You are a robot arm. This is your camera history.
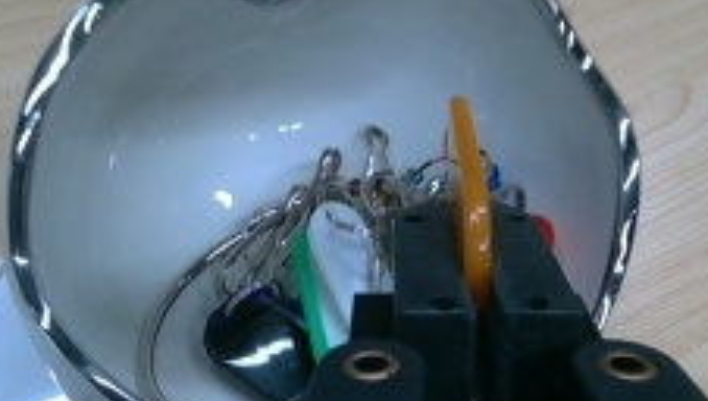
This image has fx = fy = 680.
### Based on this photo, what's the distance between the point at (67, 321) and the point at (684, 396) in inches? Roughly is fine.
4 in

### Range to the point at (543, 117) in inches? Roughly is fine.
7 in

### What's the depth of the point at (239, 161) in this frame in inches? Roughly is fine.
8 in

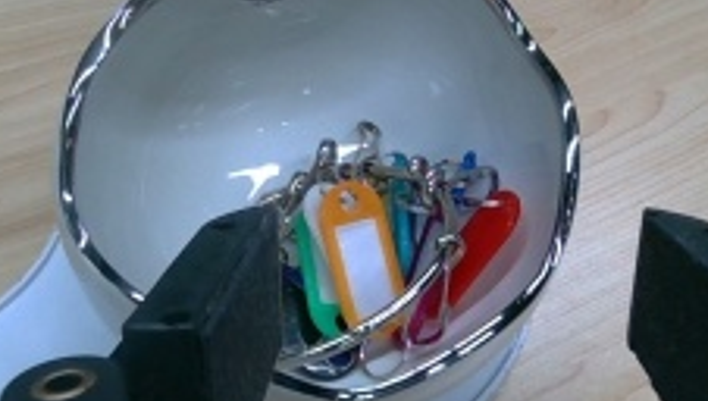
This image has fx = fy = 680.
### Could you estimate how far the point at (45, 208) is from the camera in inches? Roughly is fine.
10 in

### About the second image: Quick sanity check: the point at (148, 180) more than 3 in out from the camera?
yep

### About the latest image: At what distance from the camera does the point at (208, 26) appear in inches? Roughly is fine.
8 in

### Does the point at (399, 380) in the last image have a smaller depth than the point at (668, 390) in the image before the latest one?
nope

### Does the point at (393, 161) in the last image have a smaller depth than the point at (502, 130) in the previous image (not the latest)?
nope

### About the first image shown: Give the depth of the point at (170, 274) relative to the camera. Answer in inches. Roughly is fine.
7 in

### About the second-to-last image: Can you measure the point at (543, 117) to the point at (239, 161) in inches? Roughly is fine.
3 in

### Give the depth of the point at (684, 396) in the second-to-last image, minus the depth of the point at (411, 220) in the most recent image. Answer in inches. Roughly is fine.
-6 in

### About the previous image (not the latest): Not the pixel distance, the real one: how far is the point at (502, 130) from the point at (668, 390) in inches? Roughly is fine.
5 in

